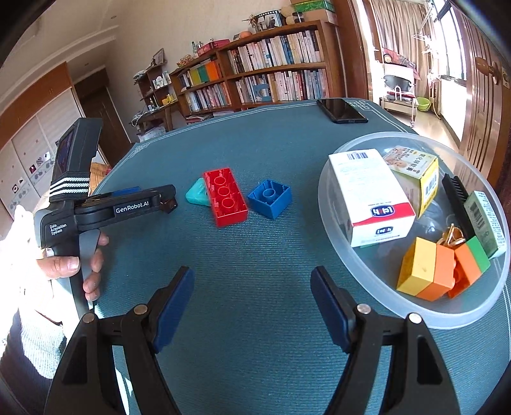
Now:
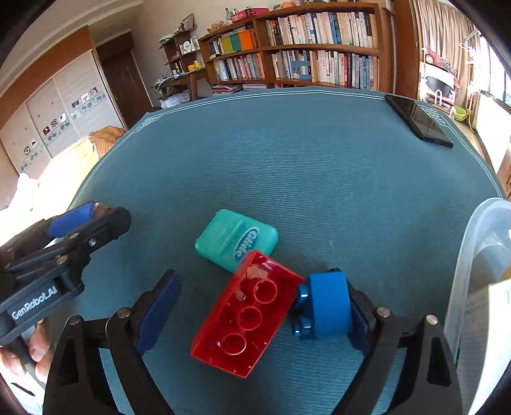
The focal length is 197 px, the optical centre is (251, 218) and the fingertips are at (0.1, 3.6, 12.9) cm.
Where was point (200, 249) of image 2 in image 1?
[189, 197]
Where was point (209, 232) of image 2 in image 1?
[193, 188]
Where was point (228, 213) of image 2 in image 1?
[202, 178]
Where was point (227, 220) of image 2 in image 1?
[202, 181]
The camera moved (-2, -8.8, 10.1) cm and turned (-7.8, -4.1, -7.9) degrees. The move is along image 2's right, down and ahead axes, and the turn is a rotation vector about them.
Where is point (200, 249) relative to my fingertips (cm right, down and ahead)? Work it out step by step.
Match in image 1: (189, 197)
Lens distortion: small
Corrected for the turn = (189, 197) rotated by (7.8, 4.1, 7.9) degrees = (208, 163)
Disparity in y = 163 - 249 = -86 px
Pixels from centre = 163 - 218 = -55 px
Depth = (focal length · move down - pixels from centre · move ahead) / disparity = (197 · (-8.8) - (-55) · 10.1) / (-86) = (-1733.6 - (-555.5)) / (-86) = -1178.1 / (-86) = 13.7 cm
Right of the camera = (x - centre x) · depth / focal length = (200 - 251) · 13.7 / 197 = -3.5 cm
Down from the camera = (y - centre y) · depth / focal length = (249 - 218) · 13.7 / 197 = 2.2 cm
Offset = (right, down, depth) - fingertips = (-3.5, 2.2, 13.7) - (0.1, 3.6, 12.9) = (-3.6, -1.4, 0.8) cm
Between the fingers? maybe
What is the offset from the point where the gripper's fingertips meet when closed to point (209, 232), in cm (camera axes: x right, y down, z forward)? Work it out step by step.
Match in image 1: (193, 188)
Lens distortion: small
Corrected for the turn = (193, 188) rotated by (7.8, 4.1, 7.9) degrees = (213, 154)
Disparity in y = 154 - 232 = -78 px
Pixels from centre = 154 - 218 = -64 px
Depth = (focal length · move down - pixels from centre · move ahead) / disparity = (197 · (-8.8) - (-64) · 10.1) / (-78) = (-1733.6 - (-646.4)) / (-78) = -1087.2 / (-78) = 13.9 cm
Right of the camera = (x - centre x) · depth / focal length = (209 - 251) · 13.9 / 197 = -3.0 cm
Down from the camera = (y - centre y) · depth / focal length = (232 - 218) · 13.9 / 197 = 1.0 cm
Offset = (right, down, depth) - fingertips = (-3.0, 1.0, 13.9) - (0.1, 3.6, 12.9) = (-3.1, -2.6, 1.0) cm
Between the fingers? no
